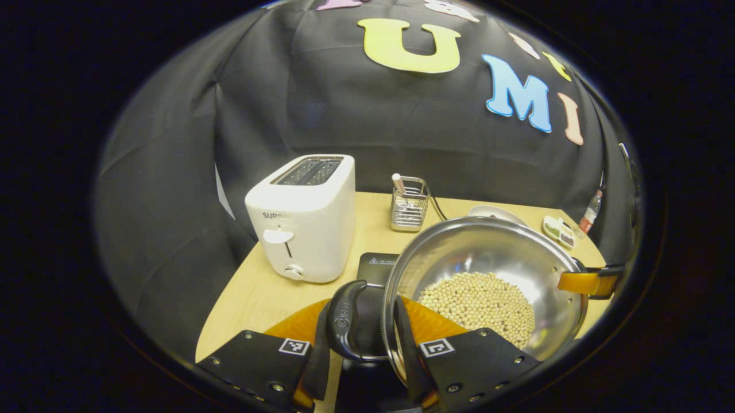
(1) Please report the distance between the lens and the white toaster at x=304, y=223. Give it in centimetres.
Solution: 19.7 cm.
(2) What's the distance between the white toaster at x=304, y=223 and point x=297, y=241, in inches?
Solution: 1.3 in.
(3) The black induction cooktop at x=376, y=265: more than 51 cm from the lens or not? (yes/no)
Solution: No.
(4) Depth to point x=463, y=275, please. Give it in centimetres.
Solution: 22.1 cm.
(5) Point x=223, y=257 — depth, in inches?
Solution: 19.4 in.
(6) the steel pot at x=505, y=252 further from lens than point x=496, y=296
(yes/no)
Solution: Yes.
